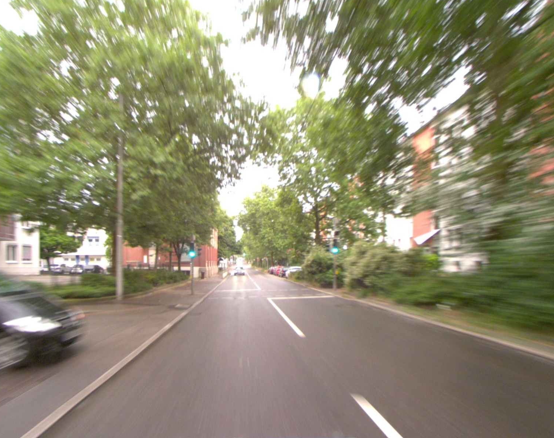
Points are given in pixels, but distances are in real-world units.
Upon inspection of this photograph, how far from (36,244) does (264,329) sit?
106ft

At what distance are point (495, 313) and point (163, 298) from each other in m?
13.9

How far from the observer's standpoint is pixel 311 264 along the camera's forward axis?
2414 cm

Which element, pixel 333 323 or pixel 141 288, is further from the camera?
pixel 141 288

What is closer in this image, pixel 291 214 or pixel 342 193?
pixel 342 193

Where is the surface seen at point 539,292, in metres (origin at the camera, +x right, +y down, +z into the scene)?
(4.14, 1.20, 5.74)

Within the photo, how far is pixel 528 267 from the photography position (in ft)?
19.5

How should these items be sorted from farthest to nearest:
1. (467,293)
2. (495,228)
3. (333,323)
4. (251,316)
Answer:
(251,316), (333,323), (467,293), (495,228)

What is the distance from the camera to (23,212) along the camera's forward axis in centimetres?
1162

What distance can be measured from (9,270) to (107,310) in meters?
23.1

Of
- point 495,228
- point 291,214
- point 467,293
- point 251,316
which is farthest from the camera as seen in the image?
point 291,214

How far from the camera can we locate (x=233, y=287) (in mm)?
25743

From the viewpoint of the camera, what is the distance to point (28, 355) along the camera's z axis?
4.21 metres

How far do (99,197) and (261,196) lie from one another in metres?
57.6

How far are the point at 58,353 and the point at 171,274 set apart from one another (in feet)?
78.9

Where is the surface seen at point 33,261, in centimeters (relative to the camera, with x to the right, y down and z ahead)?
(-2393, 397, 3021)

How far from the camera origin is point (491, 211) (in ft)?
25.6

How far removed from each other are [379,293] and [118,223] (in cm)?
1188

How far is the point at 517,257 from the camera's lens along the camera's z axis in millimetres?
6009

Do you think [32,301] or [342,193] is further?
[342,193]

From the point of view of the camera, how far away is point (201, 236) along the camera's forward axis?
3533 cm

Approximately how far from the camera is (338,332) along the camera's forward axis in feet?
27.2

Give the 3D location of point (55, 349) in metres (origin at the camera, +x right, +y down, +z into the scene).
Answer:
(-3.48, 2.01, 4.66)
